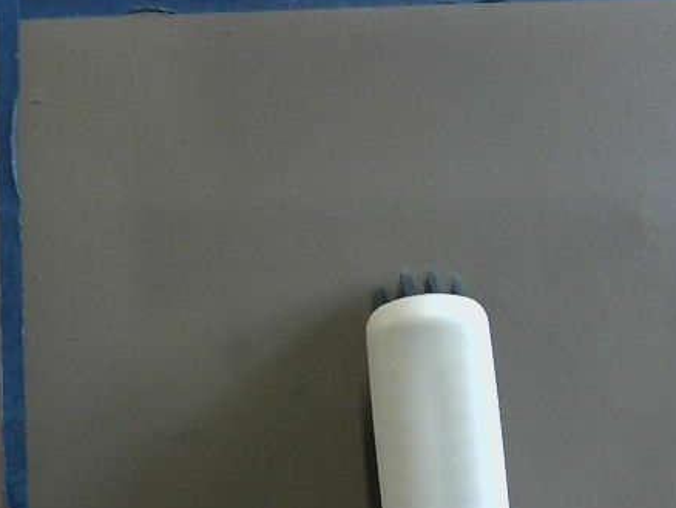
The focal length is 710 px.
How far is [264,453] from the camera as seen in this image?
0.930 feet

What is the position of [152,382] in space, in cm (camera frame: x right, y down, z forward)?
(-7.5, 5.2, 28.8)

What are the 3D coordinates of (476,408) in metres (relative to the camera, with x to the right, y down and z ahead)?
(0.044, 0.049, 0.223)

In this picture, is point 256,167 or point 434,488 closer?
point 434,488

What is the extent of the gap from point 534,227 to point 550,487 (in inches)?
4.01

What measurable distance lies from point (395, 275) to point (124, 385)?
0.118 meters

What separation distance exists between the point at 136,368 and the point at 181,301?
3.3 centimetres

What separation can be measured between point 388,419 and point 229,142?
127 mm

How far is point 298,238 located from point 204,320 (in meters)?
0.050

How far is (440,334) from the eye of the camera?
221 millimetres

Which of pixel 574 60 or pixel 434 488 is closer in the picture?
pixel 434 488

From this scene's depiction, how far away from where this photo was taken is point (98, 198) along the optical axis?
29.0 centimetres

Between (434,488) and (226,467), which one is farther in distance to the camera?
(226,467)

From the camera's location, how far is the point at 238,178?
28.5 centimetres

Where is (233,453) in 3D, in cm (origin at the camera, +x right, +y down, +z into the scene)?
(-4.2, 8.0, 28.5)

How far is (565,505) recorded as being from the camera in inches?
10.75

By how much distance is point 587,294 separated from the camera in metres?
0.273

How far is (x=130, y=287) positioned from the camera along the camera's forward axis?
28.8 centimetres

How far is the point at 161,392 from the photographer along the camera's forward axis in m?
0.287

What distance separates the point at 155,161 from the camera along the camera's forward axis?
11.32 inches
